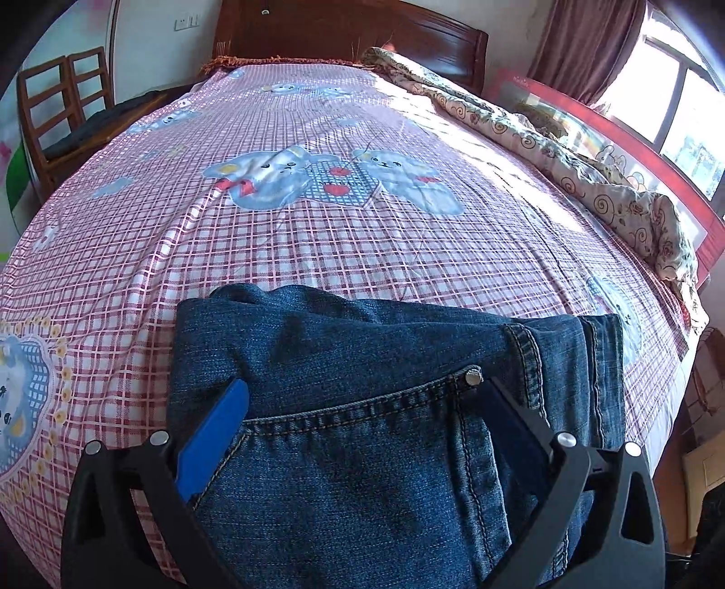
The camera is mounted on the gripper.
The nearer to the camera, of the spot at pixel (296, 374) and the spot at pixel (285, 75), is the spot at pixel (296, 374).
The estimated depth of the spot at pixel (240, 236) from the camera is 18.7 centimeters.
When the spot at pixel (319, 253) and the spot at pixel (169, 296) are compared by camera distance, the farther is the spot at pixel (319, 253).
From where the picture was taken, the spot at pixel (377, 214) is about 23.7 centimeters away.
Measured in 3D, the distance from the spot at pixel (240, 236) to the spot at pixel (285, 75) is 98.3 centimeters.
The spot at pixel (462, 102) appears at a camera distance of 72.5 centimeters.
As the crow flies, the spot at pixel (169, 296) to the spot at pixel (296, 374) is 10.8 centimeters.
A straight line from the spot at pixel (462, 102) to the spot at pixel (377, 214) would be 84.7 centimeters long.
